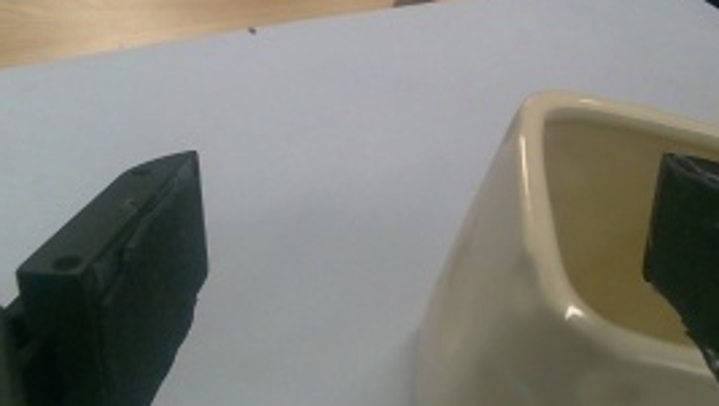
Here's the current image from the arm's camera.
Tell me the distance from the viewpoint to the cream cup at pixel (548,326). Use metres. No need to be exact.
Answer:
0.11
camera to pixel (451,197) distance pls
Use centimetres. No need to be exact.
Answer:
28
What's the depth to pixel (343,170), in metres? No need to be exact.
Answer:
0.28
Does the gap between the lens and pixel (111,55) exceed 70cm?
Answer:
nope
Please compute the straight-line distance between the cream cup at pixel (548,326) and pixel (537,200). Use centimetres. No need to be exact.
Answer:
3
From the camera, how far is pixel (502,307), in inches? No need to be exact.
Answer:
5
